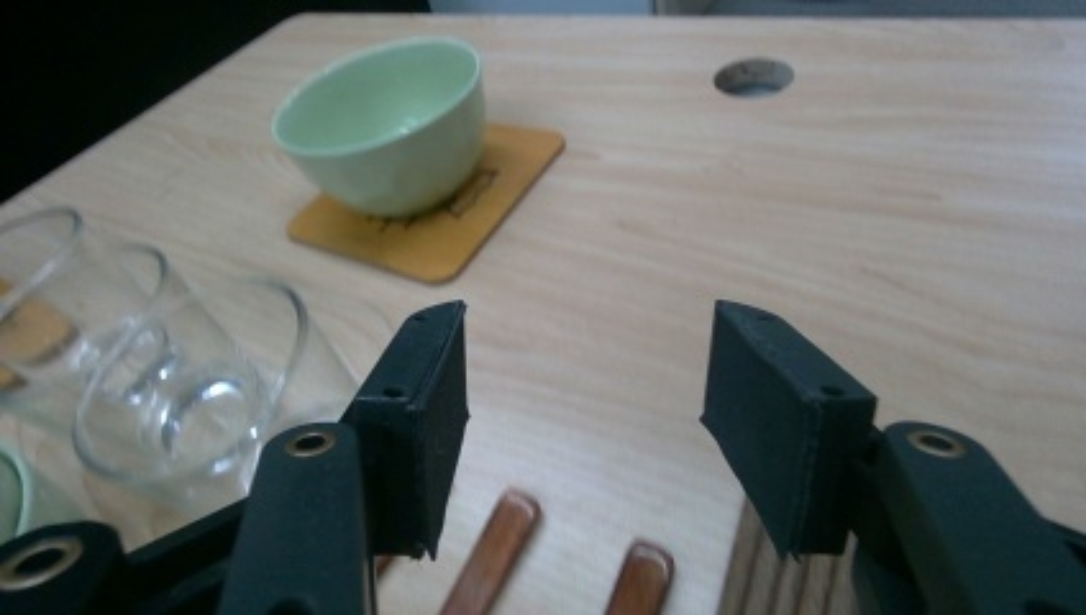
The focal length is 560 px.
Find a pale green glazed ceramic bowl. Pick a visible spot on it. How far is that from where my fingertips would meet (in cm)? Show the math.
Where the fingertips would meet: pixel (585, 339), depth ≈ 11.2 cm
Pale green glazed ceramic bowl: pixel (377, 124), depth ≈ 36.5 cm
Ahead = object depth - fingertip depth = 36.5 - 11.2 = 25.3 cm
Right of the fingertips ≈ -11.6 cm
Down from the fingertips ≈ -12.7 cm
Total distance = √(ahead² + right² + down²) = √(25.3² + (-11.6)² + (-12.7)²) = 30.6 cm
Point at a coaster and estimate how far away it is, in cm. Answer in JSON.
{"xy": [423, 247], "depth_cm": 31.1}
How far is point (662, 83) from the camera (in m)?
0.380
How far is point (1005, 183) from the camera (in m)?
0.259
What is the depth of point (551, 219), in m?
0.310
